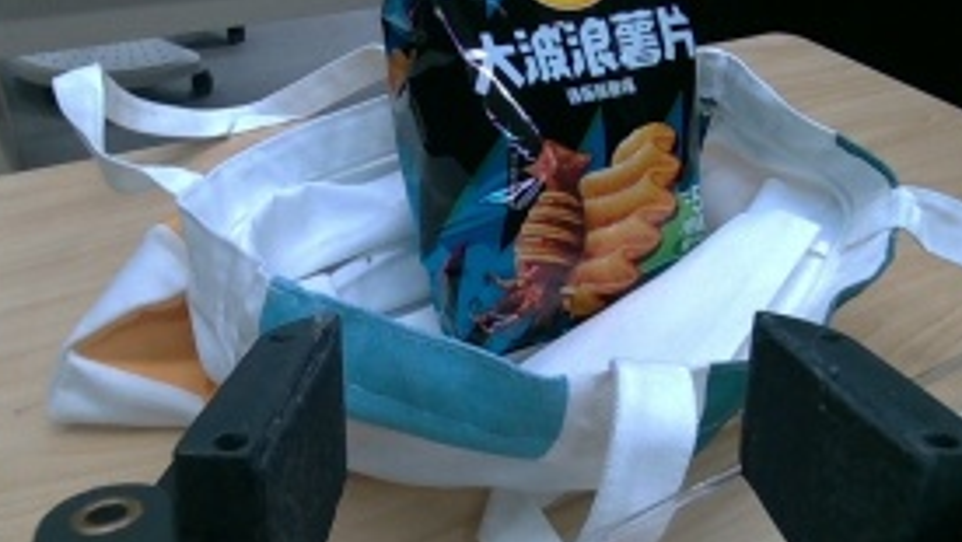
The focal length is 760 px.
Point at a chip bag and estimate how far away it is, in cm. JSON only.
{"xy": [540, 40], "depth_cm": 29.1}
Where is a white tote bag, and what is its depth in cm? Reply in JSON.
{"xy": [592, 414], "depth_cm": 21.4}
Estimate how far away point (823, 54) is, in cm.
66.9
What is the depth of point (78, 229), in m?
0.41
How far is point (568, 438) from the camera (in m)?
0.22
